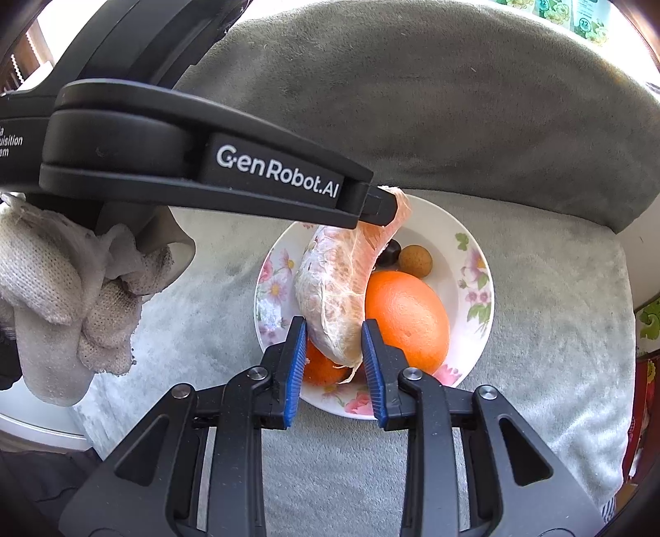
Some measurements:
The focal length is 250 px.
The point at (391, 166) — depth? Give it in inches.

Close to 12.1 inches.

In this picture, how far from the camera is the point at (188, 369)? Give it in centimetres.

Roughly 26.9 centimetres from the viewpoint.

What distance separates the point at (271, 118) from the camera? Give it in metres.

Somewhere near 0.264 metres.

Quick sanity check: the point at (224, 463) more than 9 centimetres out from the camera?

Nope.

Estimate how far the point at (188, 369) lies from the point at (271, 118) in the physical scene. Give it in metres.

They're about 0.329 metres apart.

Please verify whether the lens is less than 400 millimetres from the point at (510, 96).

Yep.

